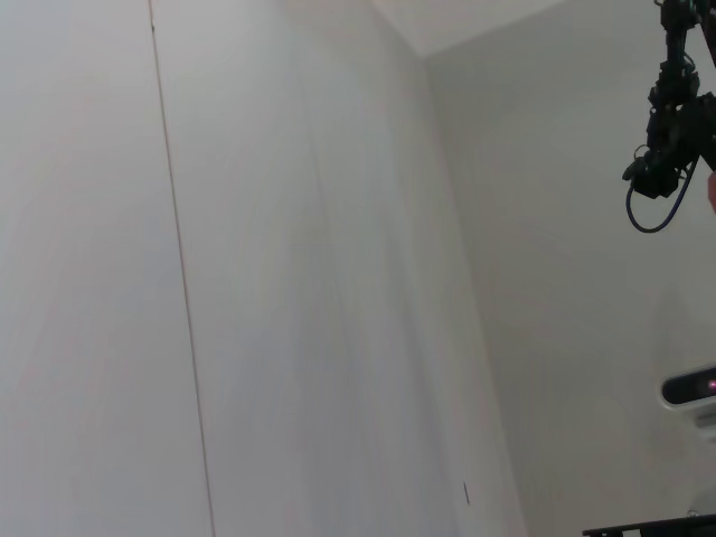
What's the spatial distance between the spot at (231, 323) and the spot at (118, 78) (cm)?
Around 27.4 centimeters
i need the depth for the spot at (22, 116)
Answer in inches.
Around 22.4 inches
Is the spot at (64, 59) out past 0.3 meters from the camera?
Yep
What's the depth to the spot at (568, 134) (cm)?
Around 153.9 centimeters
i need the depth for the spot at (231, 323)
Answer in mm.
Around 735 millimeters
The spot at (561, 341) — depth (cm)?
Around 146.3 centimeters
